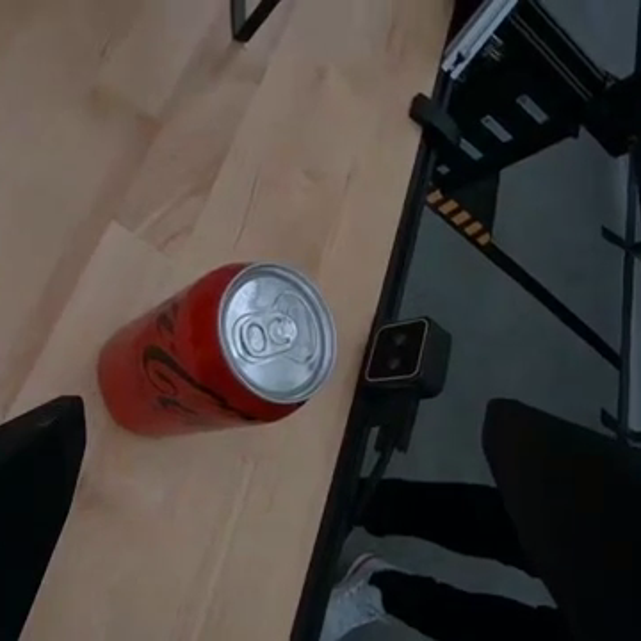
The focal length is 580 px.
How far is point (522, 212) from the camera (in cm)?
216.1
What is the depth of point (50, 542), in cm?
9.3
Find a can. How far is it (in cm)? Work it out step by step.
Pixel: (219, 362)
Edges: (206, 274), (226, 426)
Apparent size = √((226 - 206)² + (426 - 274)²) = 153 px
Actual size ≈ 5.9 cm
Depth = focal length × actual size / apparent size = 580 × 5.9 / 153 = 22.4 cm
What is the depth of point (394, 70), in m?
0.50
